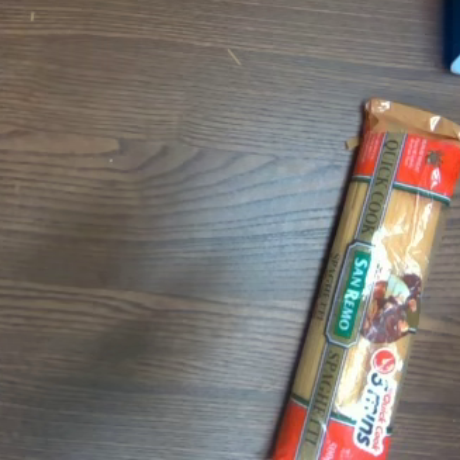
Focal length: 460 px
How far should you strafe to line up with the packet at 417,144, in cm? right by 14.7 centimetres
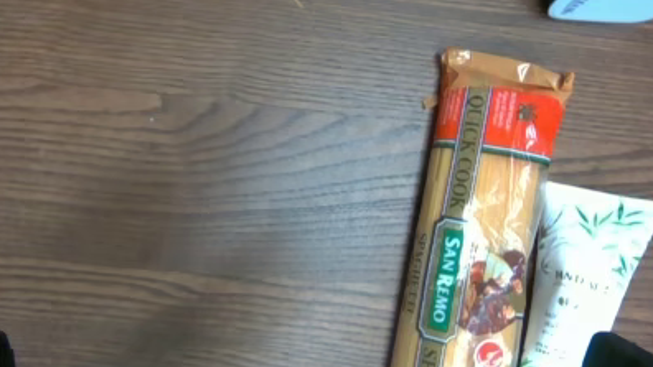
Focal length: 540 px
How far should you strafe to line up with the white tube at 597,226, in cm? right by 20.8 centimetres
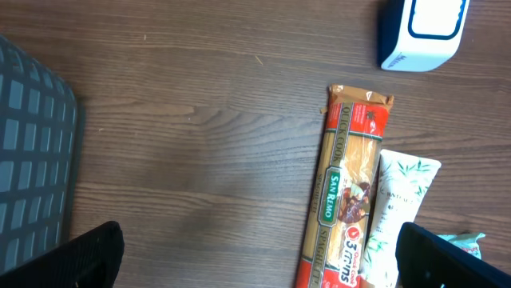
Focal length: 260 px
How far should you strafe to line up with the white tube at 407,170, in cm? right by 21.1 centimetres
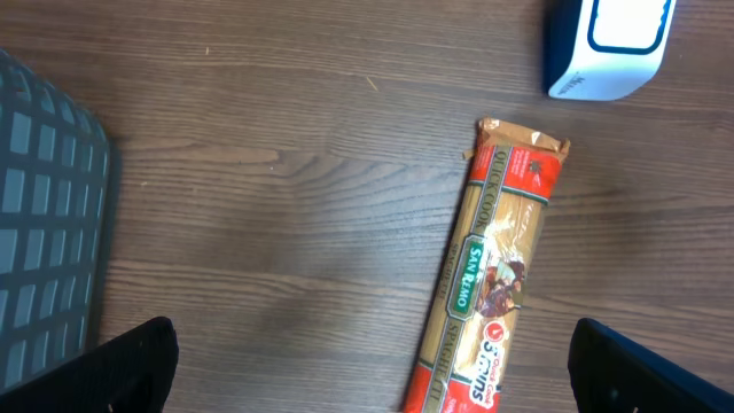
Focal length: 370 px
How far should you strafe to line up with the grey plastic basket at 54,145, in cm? left by 22.7 centimetres
